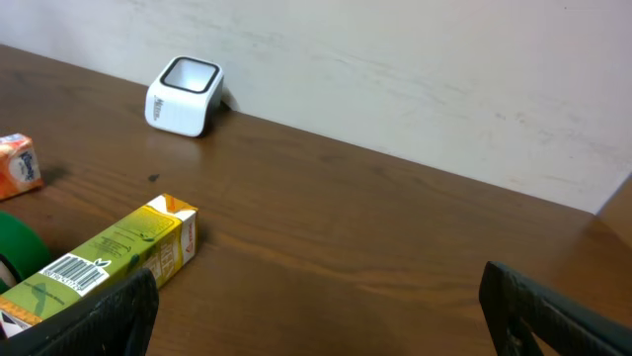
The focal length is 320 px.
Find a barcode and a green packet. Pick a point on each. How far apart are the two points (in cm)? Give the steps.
Barcode: pixel (73, 271), depth ~ 19.6 cm
Green packet: pixel (150, 241), depth ~ 23.2 cm
Difference across the image ~ 3.2 cm
Depth difference = 23.2 - 19.6 = 3.6 cm
Total distance = sqrt(difference across the image**2 + depth difference**2) = sqrt(3.2**2 + 3.6**2) = 4.8 cm
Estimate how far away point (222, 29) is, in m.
0.553
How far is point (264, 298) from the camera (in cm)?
28.2
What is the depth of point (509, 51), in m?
0.525
